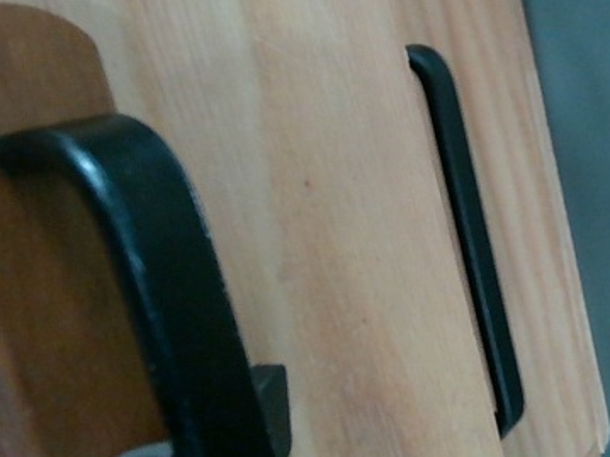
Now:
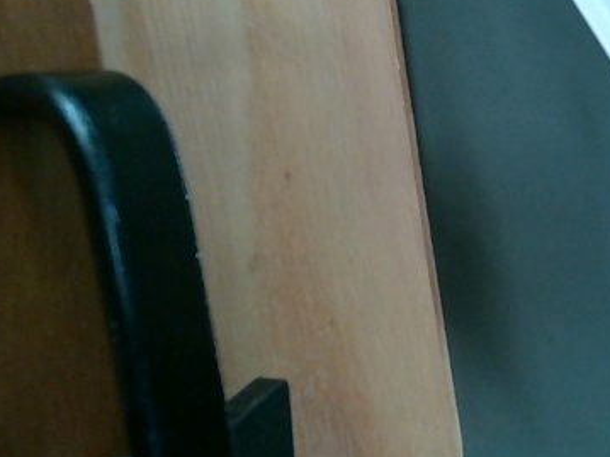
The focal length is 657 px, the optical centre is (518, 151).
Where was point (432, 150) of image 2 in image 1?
[563, 107]
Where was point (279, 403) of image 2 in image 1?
on the gripper
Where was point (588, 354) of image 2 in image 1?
out of view
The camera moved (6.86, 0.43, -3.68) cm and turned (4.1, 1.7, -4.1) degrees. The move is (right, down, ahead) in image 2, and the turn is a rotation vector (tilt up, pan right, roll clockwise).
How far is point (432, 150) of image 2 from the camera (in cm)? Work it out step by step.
Match in image 1: (563, 107)
Lens distortion: small
Without the rotation = (563, 107) rotated by (-4.1, -1.7, 4.1) degrees = (545, 157)
Shift in x = 545 - 432 = 113 px
Pixels from centre = 545 - 518 = 27 px
Depth = (focal length × move right - pixels from centre × move ahead) / shift = (657 × 6.86 - 27 × (-3.68)) / 113 = (4507.02 - (-99.36)) / 113 = 4606.38 / 113 = 40.8 cm
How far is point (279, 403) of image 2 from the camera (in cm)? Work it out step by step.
Match in image 1: it moves with the camera, so can't triangulate
Depth ≈ 13.6 cm
